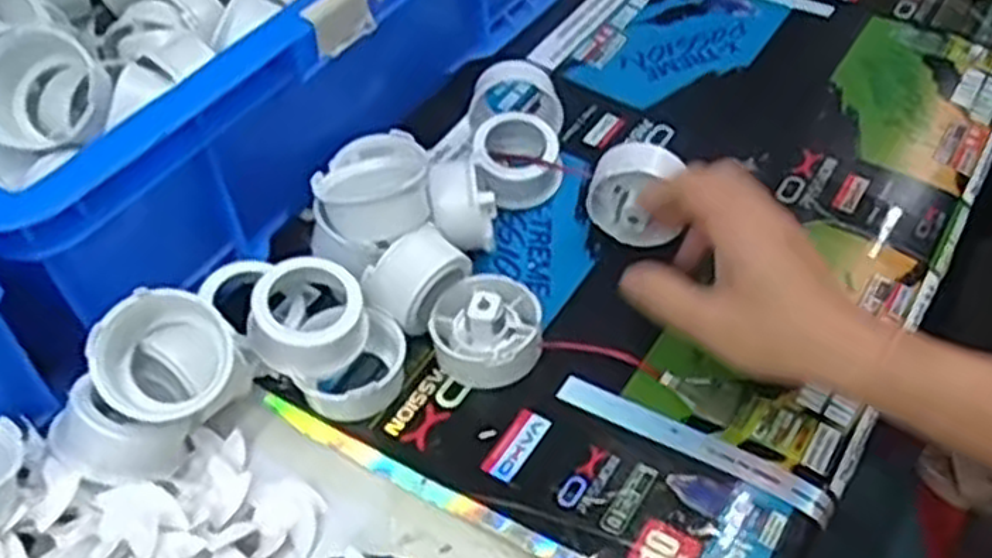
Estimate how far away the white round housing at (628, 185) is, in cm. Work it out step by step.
Edges: (634, 142), (635, 248)
Physical size ≈ 5.8 cm
Size in the image = √((635 - 634)² + (248 - 142)²) = 106 px
Focal length ≈ 960 px
Depth = focal length × physical size / size in the image = 960 × 5.8 / 106 = 52.5 cm
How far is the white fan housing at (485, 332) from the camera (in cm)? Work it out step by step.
Edges: (485, 273), (485, 390)
Physical size ≈ 5.8 cm
Size in the image = 390 - 273 = 117 px
Depth = focal length × physical size / size in the image = 960 × 5.8 / 117 = 47.6 cm
